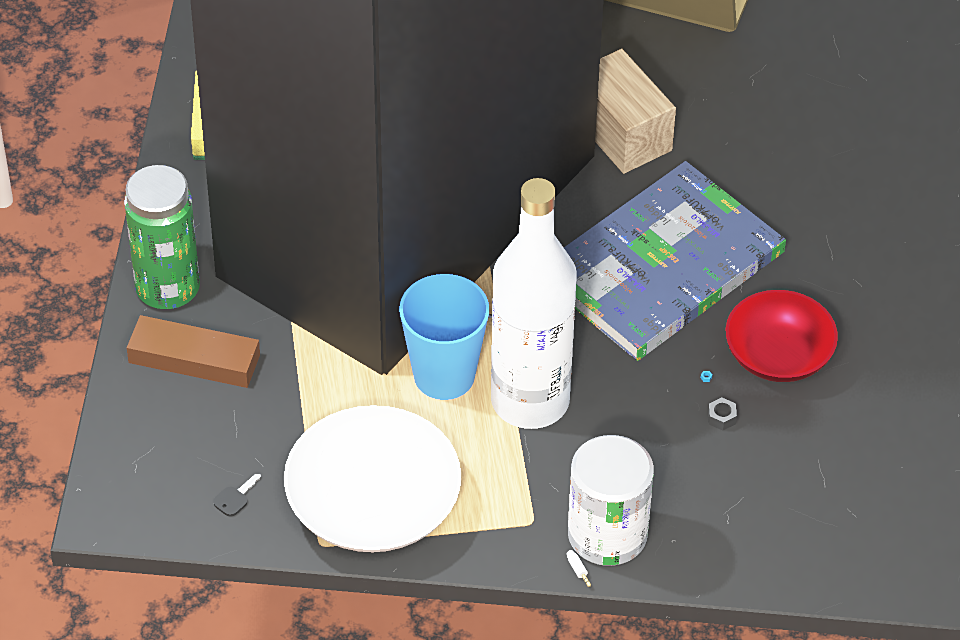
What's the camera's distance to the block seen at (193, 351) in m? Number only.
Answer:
2.92
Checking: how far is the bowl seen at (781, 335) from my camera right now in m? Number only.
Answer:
2.96
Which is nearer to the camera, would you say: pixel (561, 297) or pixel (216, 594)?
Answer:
pixel (561, 297)
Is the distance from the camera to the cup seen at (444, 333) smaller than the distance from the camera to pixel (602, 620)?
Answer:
yes
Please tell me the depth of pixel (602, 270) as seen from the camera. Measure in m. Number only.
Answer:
2.99
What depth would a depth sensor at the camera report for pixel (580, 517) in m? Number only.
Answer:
2.75
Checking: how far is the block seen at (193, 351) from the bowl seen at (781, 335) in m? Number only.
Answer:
0.57
